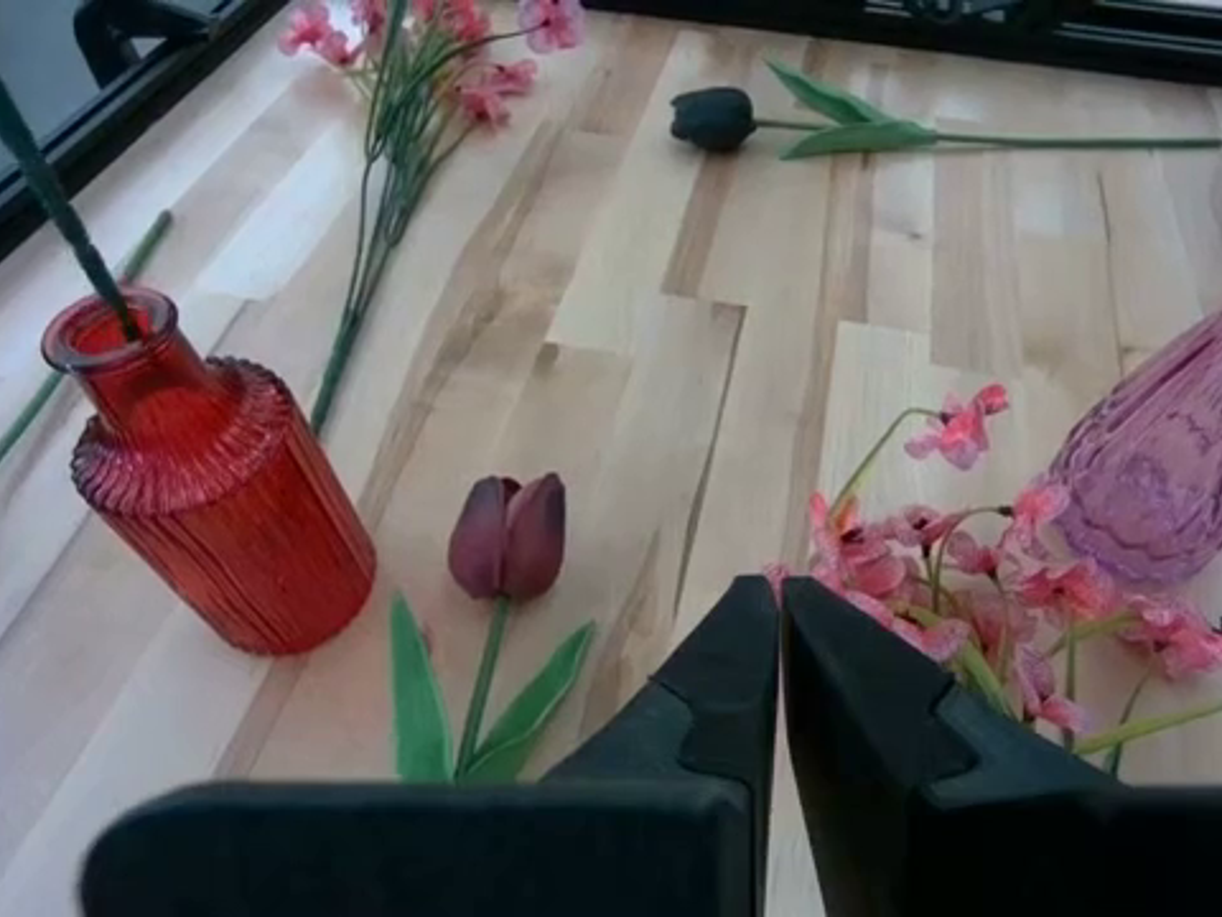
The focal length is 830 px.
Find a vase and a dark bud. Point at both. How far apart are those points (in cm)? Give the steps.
Vase: pixel (202, 475), depth ≈ 22.0 cm
Dark bud: pixel (711, 126), depth ≈ 45.6 cm
Gap in the image plane ≈ 23.6 cm
Depth gap = 45.6 - 22.0 = 23.6 cm
Total distance = sqrt(gap in the image plane^2 + depth gap^2) = sqrt(23.6^2 + 23.6^2) = 33.4 cm
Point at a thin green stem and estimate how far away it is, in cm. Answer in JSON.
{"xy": [502, 602], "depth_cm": 29.4}
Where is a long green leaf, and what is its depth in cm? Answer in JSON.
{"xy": [512, 737], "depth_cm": 26.4}
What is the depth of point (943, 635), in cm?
25.8
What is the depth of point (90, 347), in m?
0.200
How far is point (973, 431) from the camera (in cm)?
26.5
